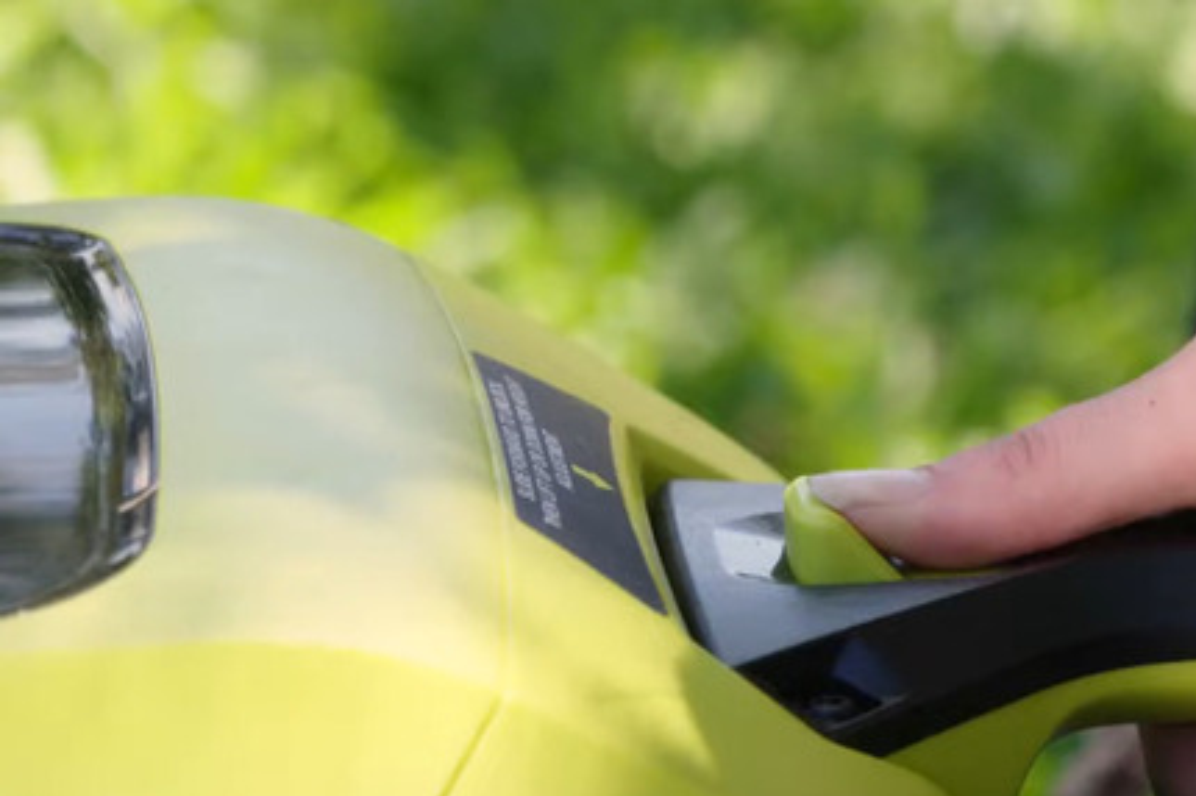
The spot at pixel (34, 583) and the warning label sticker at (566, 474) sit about 9 centimeters from each other.
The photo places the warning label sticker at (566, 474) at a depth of 70 centimeters.
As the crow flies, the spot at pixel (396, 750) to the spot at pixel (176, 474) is 7 centimeters.
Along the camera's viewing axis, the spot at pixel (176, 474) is 66 centimeters out.
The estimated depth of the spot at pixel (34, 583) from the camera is 64 centimeters.
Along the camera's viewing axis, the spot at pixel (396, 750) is 61 centimeters out.
